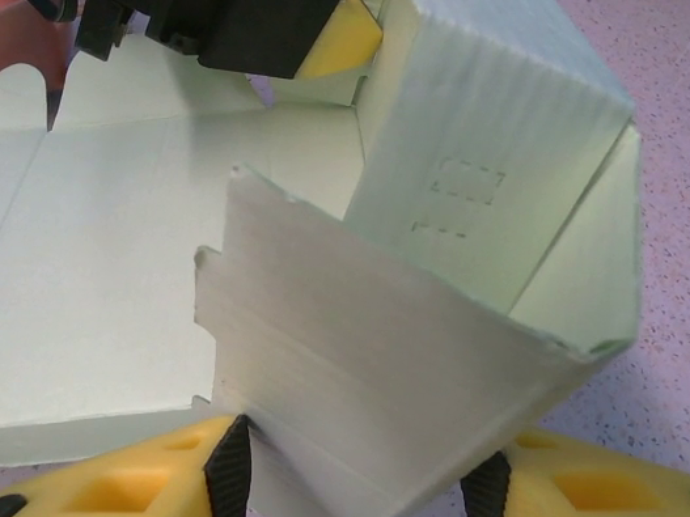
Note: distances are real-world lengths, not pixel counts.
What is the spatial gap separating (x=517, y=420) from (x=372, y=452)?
0.027 meters

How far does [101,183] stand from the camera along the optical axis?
8.12 inches

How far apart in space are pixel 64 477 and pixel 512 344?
0.198ft

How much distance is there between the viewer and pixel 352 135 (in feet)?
0.710

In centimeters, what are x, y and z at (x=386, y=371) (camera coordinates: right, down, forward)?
(0.5, 1.5, 6.7)

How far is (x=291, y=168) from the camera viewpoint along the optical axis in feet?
0.669

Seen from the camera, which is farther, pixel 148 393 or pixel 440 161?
pixel 148 393

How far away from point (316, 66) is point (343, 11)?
0.023 metres

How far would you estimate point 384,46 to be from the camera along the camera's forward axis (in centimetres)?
19.8

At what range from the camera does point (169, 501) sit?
0.204ft

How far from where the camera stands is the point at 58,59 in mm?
270

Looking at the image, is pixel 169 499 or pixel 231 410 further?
pixel 231 410

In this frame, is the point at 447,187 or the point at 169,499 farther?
the point at 447,187

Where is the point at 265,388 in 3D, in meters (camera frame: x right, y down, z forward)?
(-0.013, 0.021, 0.084)

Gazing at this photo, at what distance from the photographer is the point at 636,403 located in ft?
0.843

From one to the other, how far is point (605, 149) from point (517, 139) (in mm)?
13

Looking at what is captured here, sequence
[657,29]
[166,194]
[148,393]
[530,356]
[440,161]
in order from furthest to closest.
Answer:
1. [657,29]
2. [166,194]
3. [148,393]
4. [440,161]
5. [530,356]

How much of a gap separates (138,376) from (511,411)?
12.7 cm

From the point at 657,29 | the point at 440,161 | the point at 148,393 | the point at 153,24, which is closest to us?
the point at 440,161

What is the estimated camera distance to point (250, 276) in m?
0.067

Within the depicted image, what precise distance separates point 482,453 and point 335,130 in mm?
171

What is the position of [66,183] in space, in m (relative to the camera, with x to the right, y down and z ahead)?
(-0.114, -0.030, 0.208)

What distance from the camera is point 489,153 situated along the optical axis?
0.080 meters
